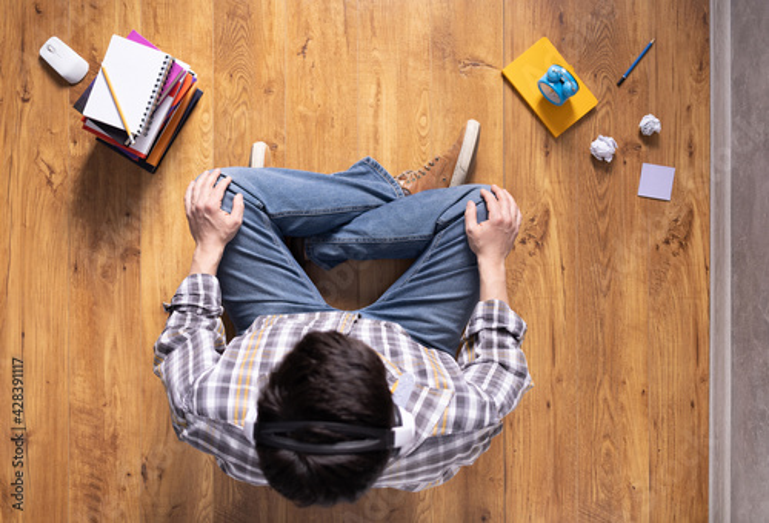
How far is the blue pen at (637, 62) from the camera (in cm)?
130.2
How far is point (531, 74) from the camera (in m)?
1.29
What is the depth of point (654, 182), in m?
1.31
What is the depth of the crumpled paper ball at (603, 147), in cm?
128.7
